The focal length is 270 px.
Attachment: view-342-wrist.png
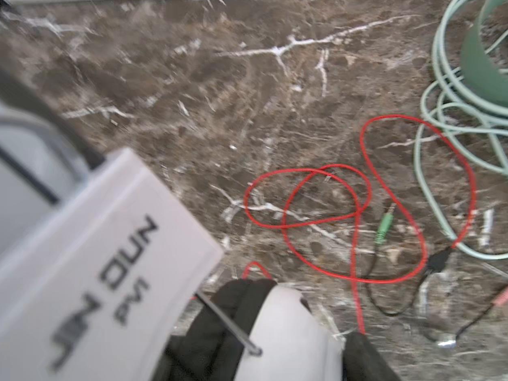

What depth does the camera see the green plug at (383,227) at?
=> Close to 298 mm.
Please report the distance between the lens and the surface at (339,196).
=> Around 325 mm.
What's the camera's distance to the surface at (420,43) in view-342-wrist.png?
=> I'd say 345 mm.
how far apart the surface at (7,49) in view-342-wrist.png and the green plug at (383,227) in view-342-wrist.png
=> It's about 735 mm.
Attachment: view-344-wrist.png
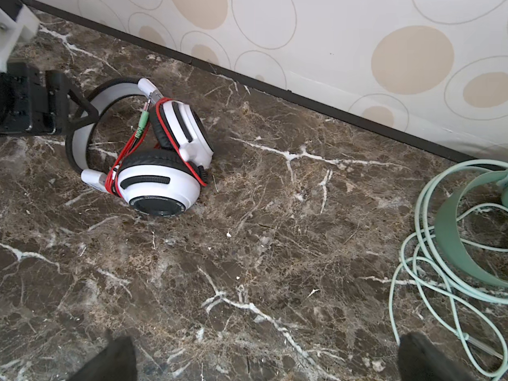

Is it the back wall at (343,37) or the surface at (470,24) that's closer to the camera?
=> The surface at (470,24) is nearer the lens.
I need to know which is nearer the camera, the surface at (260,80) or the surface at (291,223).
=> The surface at (291,223) is the nearer one.
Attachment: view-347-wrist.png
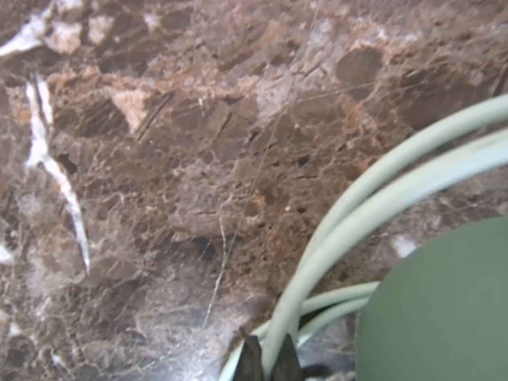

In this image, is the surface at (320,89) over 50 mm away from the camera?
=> Yes.
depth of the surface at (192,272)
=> Estimated at 108 mm.
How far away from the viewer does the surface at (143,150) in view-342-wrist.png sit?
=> The camera is 417 mm from the surface at (143,150) in view-342-wrist.png.
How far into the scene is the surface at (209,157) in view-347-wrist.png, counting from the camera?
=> I'd estimate 104 mm.
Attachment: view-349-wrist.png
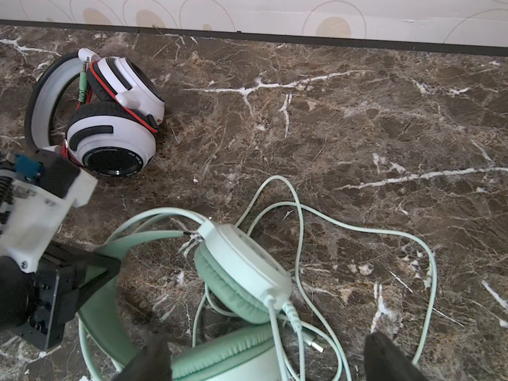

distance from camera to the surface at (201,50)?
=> Its depth is about 461 mm.
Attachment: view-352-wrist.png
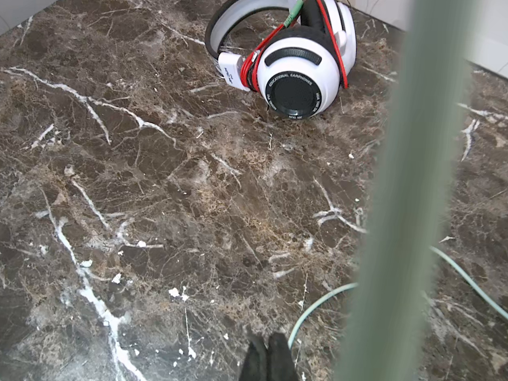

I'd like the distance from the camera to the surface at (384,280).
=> It's about 274 mm away.
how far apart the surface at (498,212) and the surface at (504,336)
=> About 125 mm.
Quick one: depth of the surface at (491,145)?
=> 332 mm, roughly.
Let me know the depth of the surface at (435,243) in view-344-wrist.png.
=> 378 mm, roughly.
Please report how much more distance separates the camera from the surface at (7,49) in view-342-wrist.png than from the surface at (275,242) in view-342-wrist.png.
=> The surface at (7,49) in view-342-wrist.png is farther by 225 mm.
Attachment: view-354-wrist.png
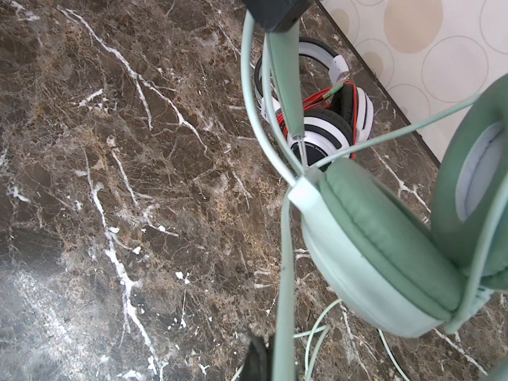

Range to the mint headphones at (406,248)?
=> It's about 137 mm away.
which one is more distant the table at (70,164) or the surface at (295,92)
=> The table at (70,164) is the more distant one.
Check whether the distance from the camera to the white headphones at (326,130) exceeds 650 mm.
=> No.
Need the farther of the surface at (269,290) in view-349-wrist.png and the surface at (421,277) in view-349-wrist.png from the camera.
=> The surface at (421,277) in view-349-wrist.png, it's more distant.
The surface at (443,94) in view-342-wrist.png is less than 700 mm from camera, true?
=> Yes.
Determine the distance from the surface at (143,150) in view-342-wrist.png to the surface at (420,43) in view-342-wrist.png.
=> That's roughly 405 mm.
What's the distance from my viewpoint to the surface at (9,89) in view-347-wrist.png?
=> 110 mm.
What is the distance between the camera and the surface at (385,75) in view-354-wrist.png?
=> About 553 mm.
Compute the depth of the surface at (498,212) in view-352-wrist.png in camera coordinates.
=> Somewhere near 296 mm.
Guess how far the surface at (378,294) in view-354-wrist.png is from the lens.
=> Its depth is about 143 mm.
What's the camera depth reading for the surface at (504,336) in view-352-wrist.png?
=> It's about 246 mm away.
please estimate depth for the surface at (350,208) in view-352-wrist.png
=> It's 308 mm away.
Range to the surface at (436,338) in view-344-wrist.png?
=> I'd say 336 mm.
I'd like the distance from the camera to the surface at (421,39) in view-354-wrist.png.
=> It's roughly 469 mm from the lens.
